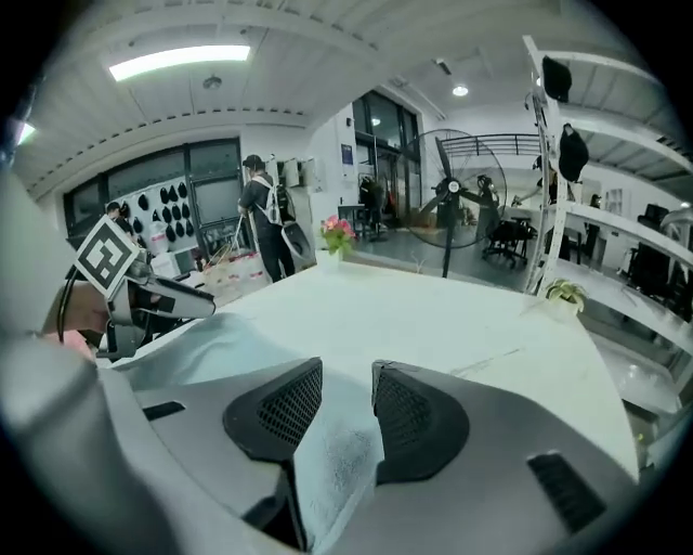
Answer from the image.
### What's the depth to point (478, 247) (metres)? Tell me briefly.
Looking through the camera, point (478, 247) is about 2.327 m away.

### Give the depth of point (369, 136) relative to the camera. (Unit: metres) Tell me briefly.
The camera sees point (369, 136) at a depth of 3.513 m.

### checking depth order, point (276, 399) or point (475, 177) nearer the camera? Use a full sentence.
Between point (276, 399) and point (475, 177), the lens is nearest to point (276, 399).

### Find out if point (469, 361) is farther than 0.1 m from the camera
yes

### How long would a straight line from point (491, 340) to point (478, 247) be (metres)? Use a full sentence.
A straight line from point (491, 340) to point (478, 247) would be 3.015 m long.

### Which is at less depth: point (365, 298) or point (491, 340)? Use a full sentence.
When point (365, 298) and point (491, 340) are compared by distance to the camera, the closer is point (491, 340).

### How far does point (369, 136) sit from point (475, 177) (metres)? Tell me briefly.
The straight-line distance between point (475, 177) and point (369, 136) is 4.234 m.

